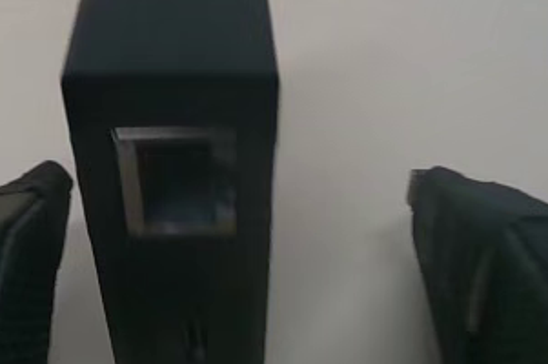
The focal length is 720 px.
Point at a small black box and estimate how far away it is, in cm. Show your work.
Pixel: (172, 77)
Edge pixels: (71, 137), (275, 137)
Apparent span = 275 - 71 = 204 px
Actual span ~ 1.8 cm
Depth = focal length * actual span / apparent span = 720 * 1.8 / 204 = 6.4 cm
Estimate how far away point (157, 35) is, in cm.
6.8
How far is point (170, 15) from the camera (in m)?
0.071
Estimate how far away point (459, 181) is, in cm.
9.6
